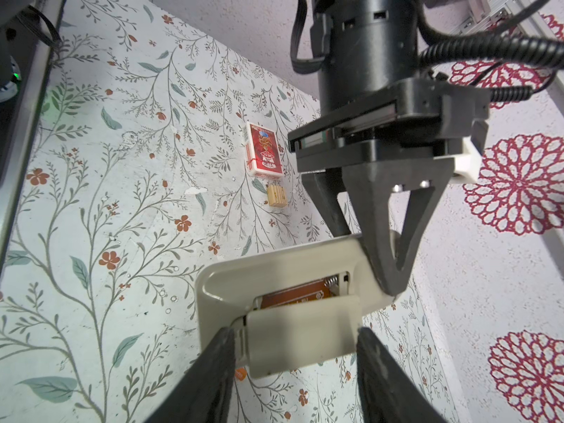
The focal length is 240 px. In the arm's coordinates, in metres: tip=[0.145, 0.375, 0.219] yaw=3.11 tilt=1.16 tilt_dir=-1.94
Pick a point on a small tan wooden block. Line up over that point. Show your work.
Small tan wooden block: pixel (275, 191)
Spot straight below the gripper: (274, 343)
Gap right in the picture ≈ 0.103 m
Gap up in the picture ≈ 0.221 m
Picture right, in the arm's axes = (cos(yaw), sin(yaw)) = (cos(3.11), sin(3.11)) = (-1.000, 0.032)
Picture up, in the arm's axes = (-sin(yaw), cos(yaw)) = (-0.032, -1.000)
Move = gap right × picture right + gap up × picture up = 0.103 × (-1.000, 0.032) + 0.221 × (-0.032, -1.000) = (-0.110, -0.218) m
New position = tip + move = (0.145, 0.375) + (-0.110, -0.218) = (0.035, 0.157) m
Length of the move = √((-0.110)² + (-0.218)²) = 0.244 m
Lined up before moving (within 0.02 m)? 0.244 ≥ 0.02, so no
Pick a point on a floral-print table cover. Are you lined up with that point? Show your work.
Floral-print table cover: pixel (141, 203)
Spot straight below the gripper: (274, 343)
Gap right in the picture ≈ -0.064 m
Gap up in the picture ≈ 0.137 m
Picture right, in the arm's axes = (cos(yaw), sin(yaw)) = (cos(3.11), sin(3.11)) = (-1.000, 0.032)
Picture up, in the arm's axes = (-sin(yaw), cos(yaw)) = (-0.032, -1.000)
Move = gap right × picture right + gap up × picture up = -0.064 × (-1.000, 0.032) + 0.137 × (-0.032, -1.000) = (0.060, -0.139) m
New position = tip + move = (0.145, 0.375) + (0.060, -0.139) = (0.205, 0.236) m
Length of the move = √(0.060² + (-0.139)²) = 0.151 m
Lined up (within 0.02 m)? 0.151 ≥ 0.02, so no
